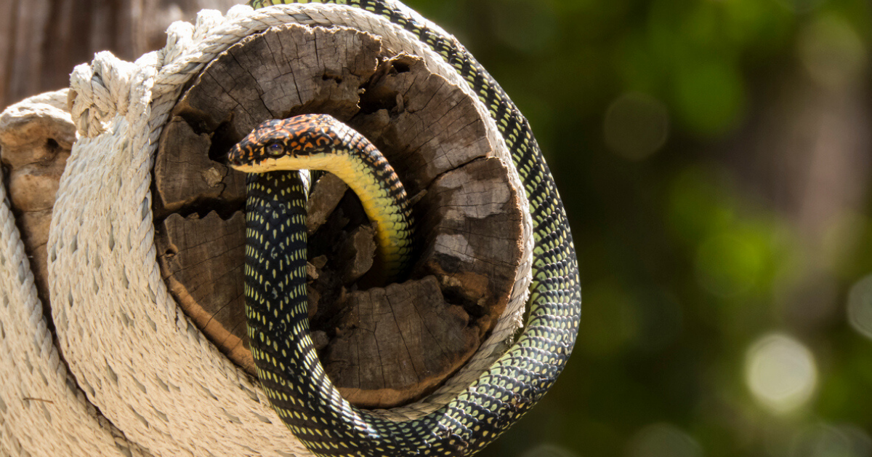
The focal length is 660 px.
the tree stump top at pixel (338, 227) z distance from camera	15.5 cm
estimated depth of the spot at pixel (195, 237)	13.4 cm
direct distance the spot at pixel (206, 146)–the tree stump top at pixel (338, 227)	3.5 cm
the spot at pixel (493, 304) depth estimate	15.0 cm
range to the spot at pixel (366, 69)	14.6 cm
